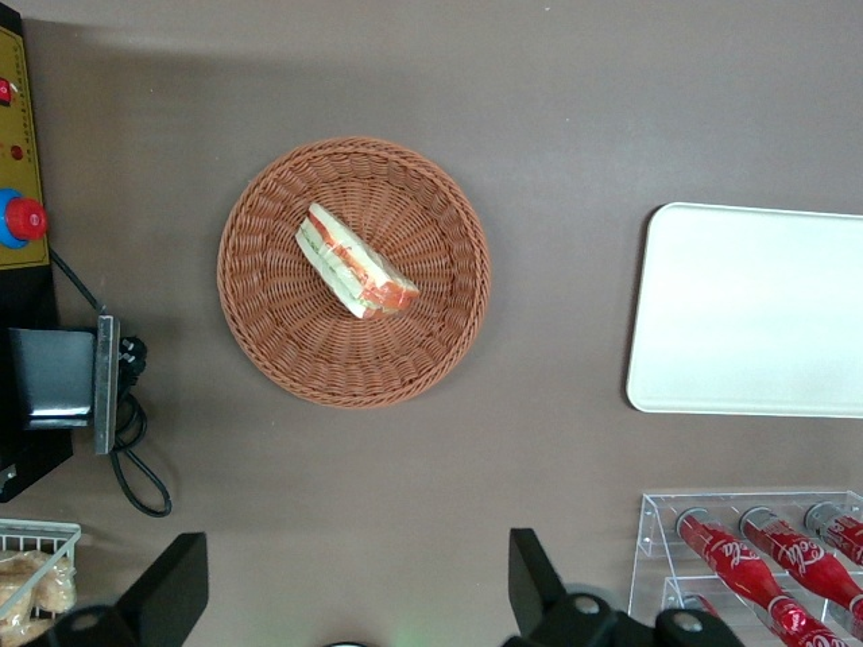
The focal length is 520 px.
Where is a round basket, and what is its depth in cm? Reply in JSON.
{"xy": [270, 337], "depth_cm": 59.5}
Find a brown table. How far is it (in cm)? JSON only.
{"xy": [567, 108], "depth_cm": 60.6}
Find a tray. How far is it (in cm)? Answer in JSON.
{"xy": [755, 310], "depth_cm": 66.8}
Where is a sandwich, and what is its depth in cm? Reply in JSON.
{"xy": [353, 260], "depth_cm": 51.2}
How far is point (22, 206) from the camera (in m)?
0.51
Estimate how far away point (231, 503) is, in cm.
66.4
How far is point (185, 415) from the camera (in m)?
0.64
